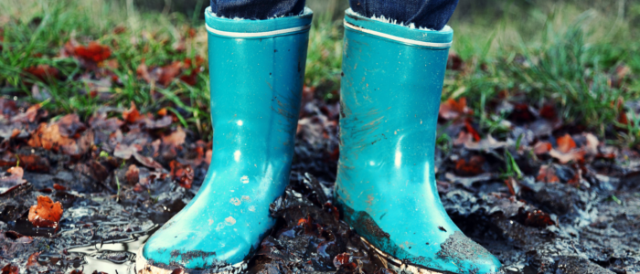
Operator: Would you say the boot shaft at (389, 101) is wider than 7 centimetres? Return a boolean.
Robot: True
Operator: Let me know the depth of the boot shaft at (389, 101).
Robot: 56.3 centimetres.
